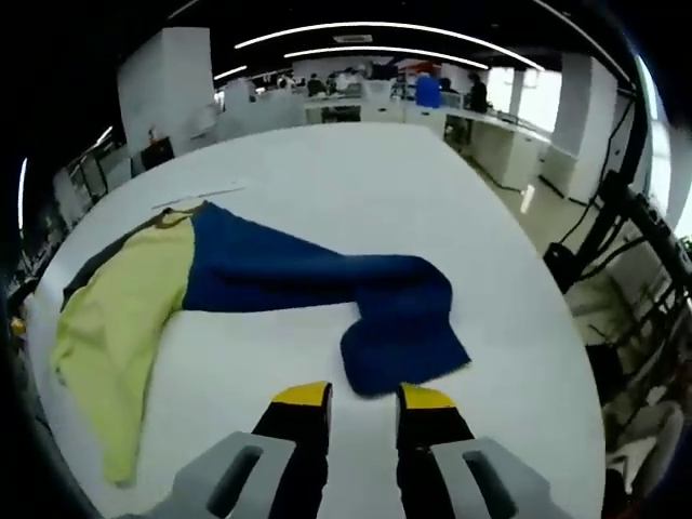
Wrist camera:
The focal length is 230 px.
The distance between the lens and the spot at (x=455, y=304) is 179 millimetres.
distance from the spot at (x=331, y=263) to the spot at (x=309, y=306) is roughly 41 millimetres
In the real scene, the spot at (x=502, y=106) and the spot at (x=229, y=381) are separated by 5696 millimetres, point to point.
